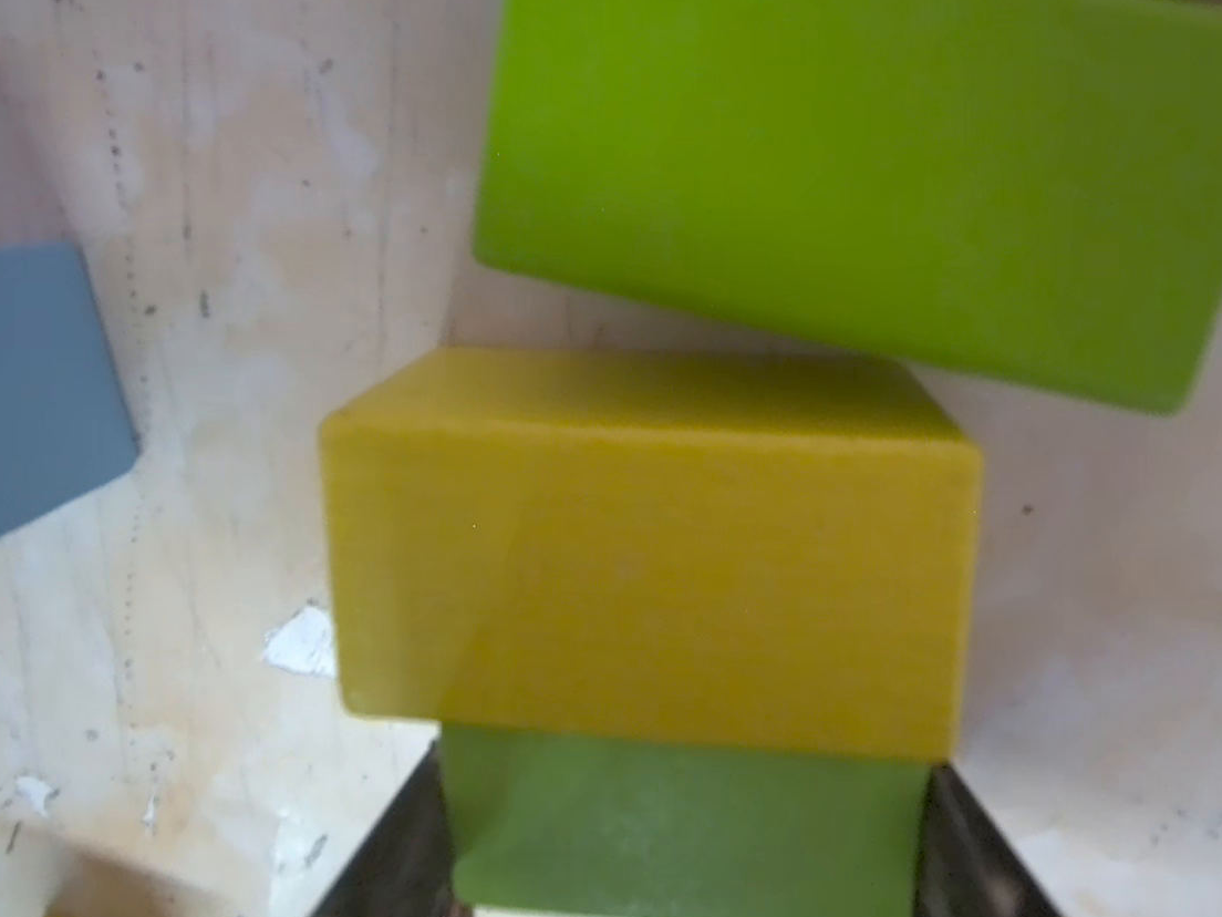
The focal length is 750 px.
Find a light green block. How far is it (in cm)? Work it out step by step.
Pixel: (683, 834)
Edge pixels: (449, 815), (916, 853)
Size in pixels = √((916 − 449)² + (853 − 815)²) = 469 px
Real size ≈ 4.8 cm
Distance from the camera = focal length × real size / size in pixels = 750 × 4.8 / 469 = 7.7 cm
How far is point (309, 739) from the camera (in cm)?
11.1
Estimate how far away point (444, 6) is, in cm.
8.8
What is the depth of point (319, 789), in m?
0.113
